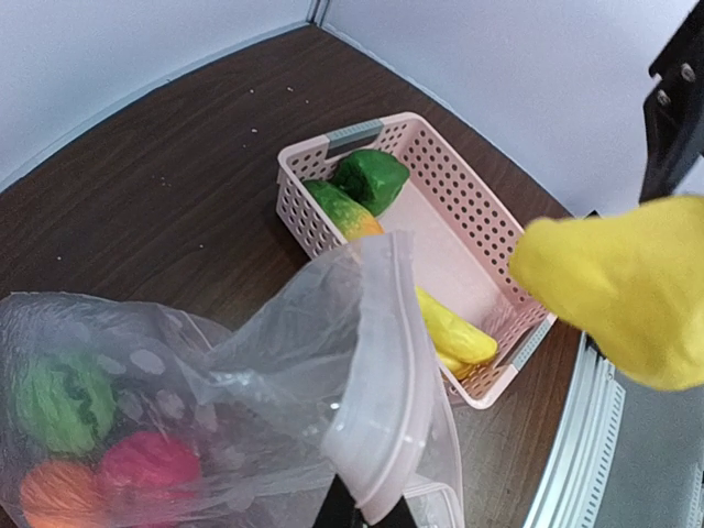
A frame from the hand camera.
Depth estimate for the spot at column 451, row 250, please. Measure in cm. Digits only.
45.4
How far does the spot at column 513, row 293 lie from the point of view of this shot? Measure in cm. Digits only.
44.1
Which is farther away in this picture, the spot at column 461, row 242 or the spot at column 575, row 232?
spot at column 461, row 242
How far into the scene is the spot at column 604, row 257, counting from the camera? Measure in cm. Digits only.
9.4
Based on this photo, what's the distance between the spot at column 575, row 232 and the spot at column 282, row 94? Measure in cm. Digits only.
49.5
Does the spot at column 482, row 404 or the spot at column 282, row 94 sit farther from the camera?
spot at column 282, row 94
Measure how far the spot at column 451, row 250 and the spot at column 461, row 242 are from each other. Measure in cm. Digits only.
2.2
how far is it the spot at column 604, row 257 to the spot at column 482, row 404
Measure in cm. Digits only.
21.9
